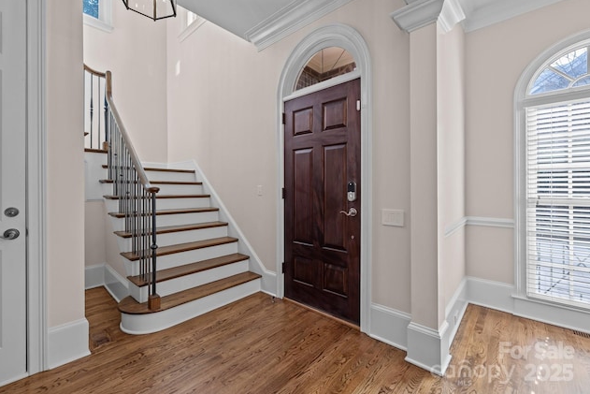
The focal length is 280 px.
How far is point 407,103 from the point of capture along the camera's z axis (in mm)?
2039

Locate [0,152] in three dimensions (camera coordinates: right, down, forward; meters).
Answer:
(-1.79, -0.27, 1.70)

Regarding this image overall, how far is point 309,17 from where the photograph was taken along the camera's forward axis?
2.64 meters

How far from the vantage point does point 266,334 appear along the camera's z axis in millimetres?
2251

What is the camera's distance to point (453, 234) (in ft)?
7.64

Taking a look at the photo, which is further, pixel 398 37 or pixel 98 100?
pixel 98 100

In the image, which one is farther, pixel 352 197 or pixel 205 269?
pixel 205 269

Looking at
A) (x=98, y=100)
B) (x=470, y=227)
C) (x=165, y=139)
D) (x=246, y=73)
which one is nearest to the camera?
(x=470, y=227)

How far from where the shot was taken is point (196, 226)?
10.9ft

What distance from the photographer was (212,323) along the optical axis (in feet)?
8.01

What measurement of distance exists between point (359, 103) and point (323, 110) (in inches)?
14.7

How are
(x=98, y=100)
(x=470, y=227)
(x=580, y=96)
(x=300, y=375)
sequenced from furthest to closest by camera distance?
(x=98, y=100)
(x=470, y=227)
(x=580, y=96)
(x=300, y=375)

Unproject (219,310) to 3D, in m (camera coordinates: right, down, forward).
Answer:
(-0.73, 1.09, 2.69)

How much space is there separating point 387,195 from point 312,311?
52.4 inches

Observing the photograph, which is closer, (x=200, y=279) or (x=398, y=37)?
(x=398, y=37)

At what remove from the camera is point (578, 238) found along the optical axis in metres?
2.30

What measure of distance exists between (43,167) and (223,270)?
1795mm

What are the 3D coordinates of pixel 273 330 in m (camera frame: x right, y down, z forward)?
(-0.18, 1.11, 2.31)

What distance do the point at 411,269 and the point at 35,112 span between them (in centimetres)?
272

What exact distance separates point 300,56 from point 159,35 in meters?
3.59

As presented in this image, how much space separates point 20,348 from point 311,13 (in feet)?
11.1

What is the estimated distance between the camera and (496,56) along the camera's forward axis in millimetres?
2599

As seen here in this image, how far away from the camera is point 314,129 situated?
103 inches
